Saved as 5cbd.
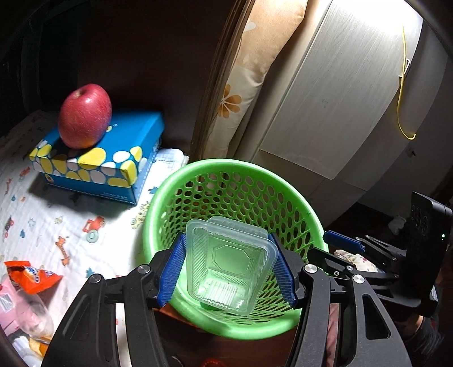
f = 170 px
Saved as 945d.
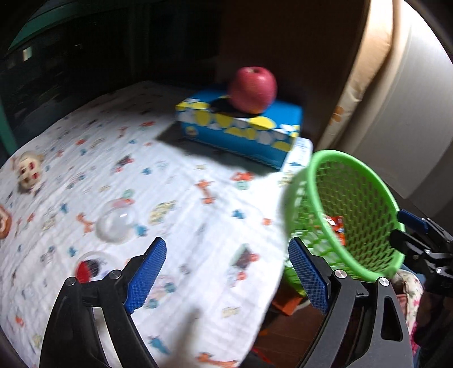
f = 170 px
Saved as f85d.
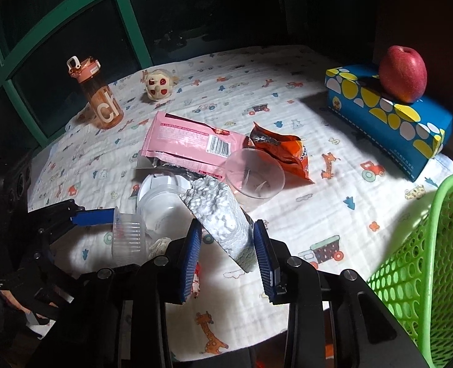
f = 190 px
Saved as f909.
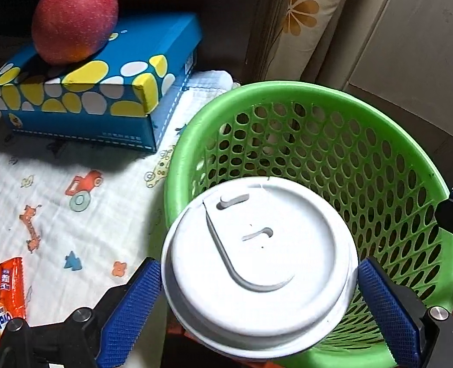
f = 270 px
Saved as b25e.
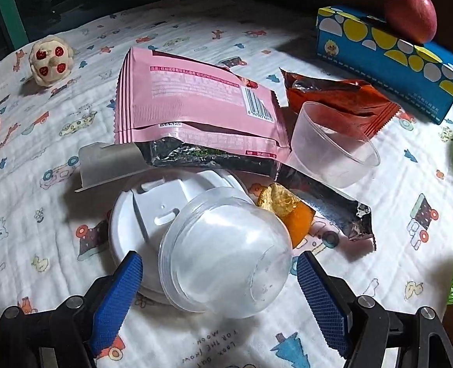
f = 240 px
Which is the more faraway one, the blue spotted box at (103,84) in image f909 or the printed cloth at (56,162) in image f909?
The printed cloth.
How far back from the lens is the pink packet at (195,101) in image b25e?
4.7in.
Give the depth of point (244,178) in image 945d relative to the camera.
11.7in.
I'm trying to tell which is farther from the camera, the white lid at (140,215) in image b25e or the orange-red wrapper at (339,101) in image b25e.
The orange-red wrapper.
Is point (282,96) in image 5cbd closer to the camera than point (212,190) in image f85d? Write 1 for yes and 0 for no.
0
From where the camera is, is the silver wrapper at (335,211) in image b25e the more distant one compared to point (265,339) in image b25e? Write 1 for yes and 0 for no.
1
